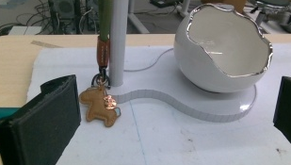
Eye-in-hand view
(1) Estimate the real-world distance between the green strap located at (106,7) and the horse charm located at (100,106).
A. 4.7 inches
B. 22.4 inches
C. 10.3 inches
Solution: A. 4.7 inches
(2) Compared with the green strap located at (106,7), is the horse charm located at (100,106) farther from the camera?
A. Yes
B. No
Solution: A. Yes
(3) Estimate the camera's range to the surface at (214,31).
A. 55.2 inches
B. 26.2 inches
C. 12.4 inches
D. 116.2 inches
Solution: C. 12.4 inches
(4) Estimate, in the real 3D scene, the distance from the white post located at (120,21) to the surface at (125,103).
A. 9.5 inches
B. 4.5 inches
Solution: B. 4.5 inches
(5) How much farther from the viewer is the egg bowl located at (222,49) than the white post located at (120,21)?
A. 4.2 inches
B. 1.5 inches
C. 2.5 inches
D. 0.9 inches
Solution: A. 4.2 inches
